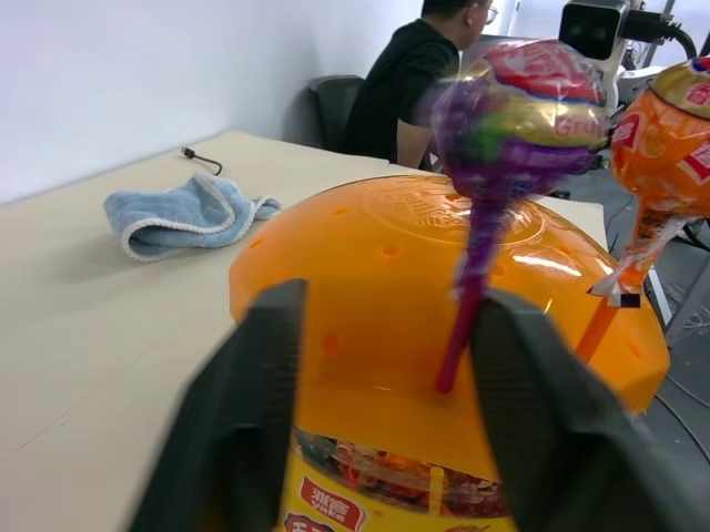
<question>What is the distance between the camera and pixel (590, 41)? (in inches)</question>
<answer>12.9 in</answer>
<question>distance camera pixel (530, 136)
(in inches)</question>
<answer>3.4 in</answer>
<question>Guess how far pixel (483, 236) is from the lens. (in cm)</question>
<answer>9.3 cm</answer>
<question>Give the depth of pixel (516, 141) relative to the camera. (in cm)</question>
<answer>8.6 cm</answer>
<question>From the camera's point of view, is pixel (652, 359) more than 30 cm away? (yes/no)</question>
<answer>No</answer>
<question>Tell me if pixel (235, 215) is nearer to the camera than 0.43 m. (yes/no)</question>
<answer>No</answer>
